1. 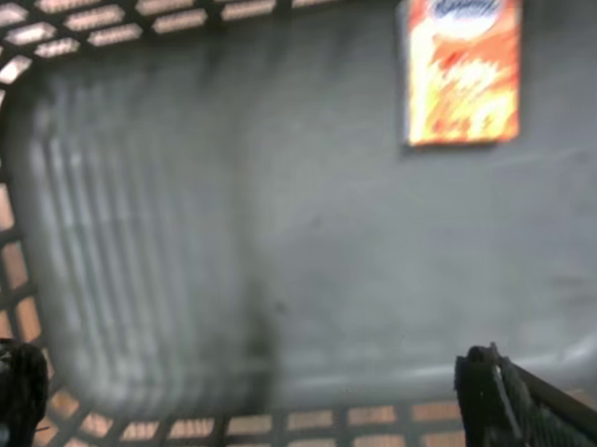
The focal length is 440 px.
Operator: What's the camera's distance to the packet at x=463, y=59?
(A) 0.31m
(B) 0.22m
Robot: (B)
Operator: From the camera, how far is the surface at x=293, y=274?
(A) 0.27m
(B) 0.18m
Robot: (A)
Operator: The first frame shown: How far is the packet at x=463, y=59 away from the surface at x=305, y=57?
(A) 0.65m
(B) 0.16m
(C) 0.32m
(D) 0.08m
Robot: (D)
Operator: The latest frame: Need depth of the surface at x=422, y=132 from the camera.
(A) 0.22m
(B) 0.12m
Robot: (A)
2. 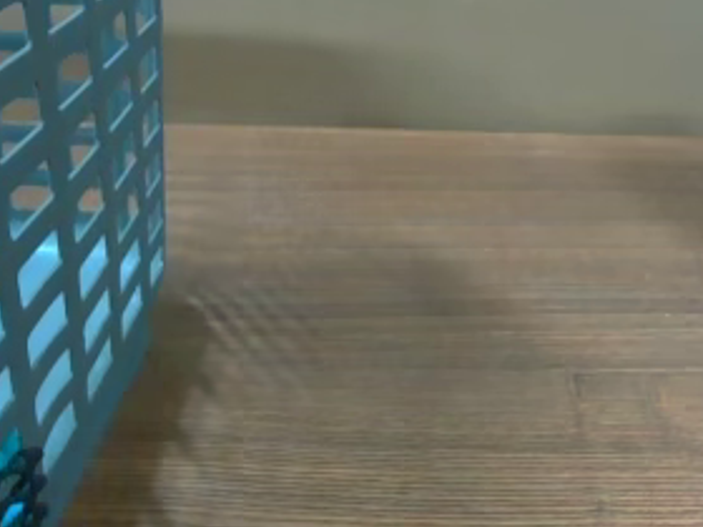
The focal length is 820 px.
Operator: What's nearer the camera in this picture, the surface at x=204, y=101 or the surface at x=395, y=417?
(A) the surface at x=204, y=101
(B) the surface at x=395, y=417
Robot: (B)
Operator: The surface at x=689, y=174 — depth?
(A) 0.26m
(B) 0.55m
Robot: (B)
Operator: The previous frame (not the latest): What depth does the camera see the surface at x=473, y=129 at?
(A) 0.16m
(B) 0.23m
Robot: (B)
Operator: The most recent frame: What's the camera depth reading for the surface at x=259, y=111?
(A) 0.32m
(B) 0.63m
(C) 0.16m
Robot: (B)
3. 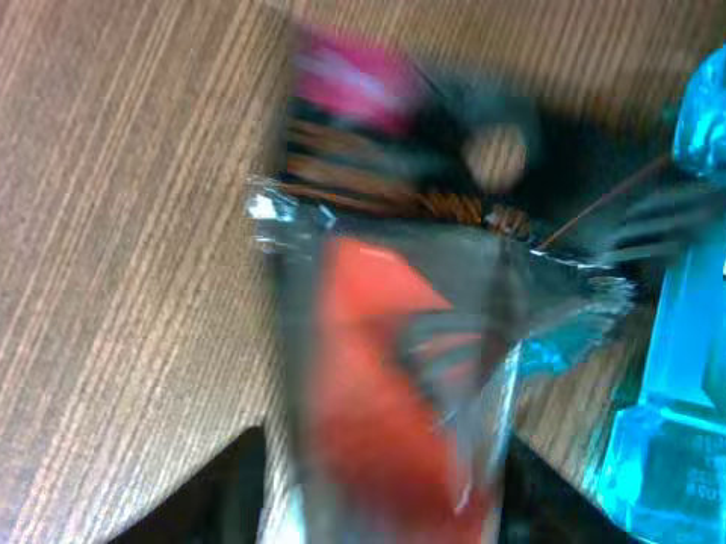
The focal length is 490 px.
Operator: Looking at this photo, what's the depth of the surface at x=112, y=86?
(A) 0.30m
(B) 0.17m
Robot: (B)
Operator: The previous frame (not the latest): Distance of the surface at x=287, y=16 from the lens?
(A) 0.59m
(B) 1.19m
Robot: (A)
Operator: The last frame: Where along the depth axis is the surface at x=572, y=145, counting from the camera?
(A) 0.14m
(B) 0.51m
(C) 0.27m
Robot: (A)
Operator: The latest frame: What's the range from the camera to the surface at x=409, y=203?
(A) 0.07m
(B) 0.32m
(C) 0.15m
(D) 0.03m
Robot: (C)
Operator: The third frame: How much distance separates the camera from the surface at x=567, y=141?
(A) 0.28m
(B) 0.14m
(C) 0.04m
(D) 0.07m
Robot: (B)
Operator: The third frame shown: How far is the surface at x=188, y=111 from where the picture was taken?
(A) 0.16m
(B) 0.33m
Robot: (A)
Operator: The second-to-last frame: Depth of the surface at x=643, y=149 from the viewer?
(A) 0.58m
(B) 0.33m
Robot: (A)
